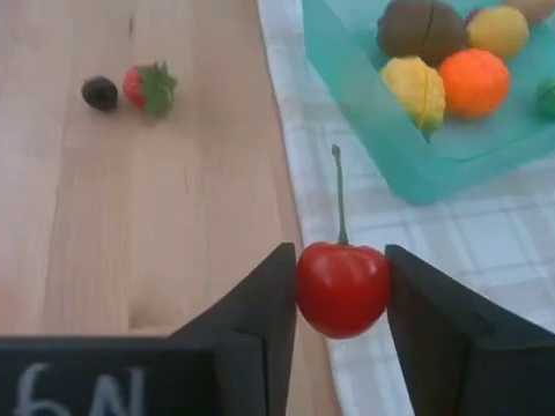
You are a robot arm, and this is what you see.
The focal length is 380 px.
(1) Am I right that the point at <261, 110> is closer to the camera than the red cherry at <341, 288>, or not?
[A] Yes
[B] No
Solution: B
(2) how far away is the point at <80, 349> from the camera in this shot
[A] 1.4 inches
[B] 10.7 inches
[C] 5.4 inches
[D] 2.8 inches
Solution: A
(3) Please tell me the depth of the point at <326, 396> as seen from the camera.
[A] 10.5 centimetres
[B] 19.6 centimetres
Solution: B
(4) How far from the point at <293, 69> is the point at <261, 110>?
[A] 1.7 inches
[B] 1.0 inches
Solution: A
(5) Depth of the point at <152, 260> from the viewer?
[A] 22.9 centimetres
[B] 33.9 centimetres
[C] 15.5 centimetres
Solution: A
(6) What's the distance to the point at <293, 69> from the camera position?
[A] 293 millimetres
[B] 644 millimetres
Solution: A
